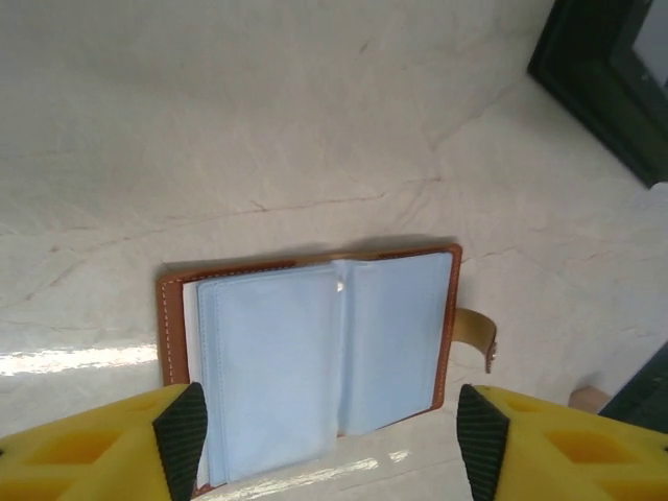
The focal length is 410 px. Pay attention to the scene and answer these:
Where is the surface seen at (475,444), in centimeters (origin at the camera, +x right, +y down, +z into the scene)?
(3.0, 3.9, 8.3)

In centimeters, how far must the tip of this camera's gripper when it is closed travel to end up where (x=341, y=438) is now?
15.3

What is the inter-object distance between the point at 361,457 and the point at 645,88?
254mm

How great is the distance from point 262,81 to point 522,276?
207 millimetres

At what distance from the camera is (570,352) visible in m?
0.327

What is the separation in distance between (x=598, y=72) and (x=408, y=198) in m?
0.114

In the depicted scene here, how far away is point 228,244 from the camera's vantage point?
0.168m

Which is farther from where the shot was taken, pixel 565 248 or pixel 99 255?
pixel 565 248

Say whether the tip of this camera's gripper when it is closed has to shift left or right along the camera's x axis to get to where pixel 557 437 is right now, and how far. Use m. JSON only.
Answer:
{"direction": "right", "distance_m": 0.038}

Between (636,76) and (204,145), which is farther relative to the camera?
(636,76)

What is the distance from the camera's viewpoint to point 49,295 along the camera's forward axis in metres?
0.142

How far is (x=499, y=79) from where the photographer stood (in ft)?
0.708

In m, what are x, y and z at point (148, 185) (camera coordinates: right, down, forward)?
(-0.065, -0.024, 0.148)

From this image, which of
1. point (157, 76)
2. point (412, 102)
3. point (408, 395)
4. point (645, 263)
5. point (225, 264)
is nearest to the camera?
point (157, 76)

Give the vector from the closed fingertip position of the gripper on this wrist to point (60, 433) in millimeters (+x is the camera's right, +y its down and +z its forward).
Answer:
(-45, -5, -26)

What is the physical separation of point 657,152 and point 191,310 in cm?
29.9

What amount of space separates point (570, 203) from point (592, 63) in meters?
0.103

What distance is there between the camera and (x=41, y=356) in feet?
0.477

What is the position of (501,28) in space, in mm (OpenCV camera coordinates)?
(89, -114, 208)

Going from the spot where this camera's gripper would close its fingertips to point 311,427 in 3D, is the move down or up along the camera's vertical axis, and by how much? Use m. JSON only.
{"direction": "down", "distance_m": 0.050}

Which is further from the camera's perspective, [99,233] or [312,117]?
[312,117]

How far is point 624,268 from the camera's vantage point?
13.17 inches

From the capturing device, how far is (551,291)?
0.291 m

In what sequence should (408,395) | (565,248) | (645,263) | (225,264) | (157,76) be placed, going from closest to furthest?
(157,76)
(225,264)
(408,395)
(565,248)
(645,263)

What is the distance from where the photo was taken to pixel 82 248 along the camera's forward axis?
0.469 feet

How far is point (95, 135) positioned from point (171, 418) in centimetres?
10.5

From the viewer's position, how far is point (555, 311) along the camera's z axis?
0.301 m
